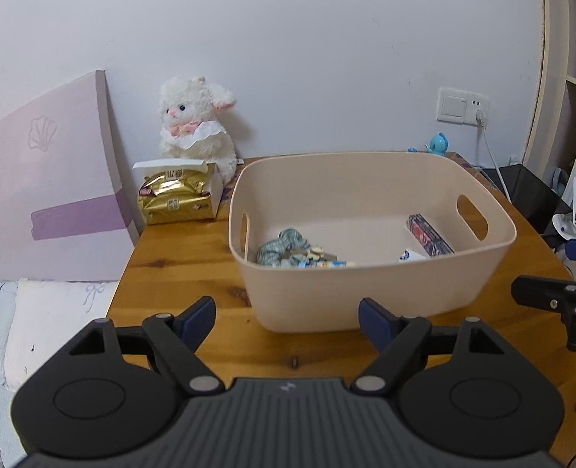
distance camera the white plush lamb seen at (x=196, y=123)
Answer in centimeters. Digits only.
48.0

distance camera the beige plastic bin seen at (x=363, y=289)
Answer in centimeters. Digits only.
22.0

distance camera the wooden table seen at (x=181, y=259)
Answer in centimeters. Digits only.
39.5

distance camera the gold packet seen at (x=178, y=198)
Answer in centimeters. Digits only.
43.9

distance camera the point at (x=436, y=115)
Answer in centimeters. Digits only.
59.3

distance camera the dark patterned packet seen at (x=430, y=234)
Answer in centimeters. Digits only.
37.0

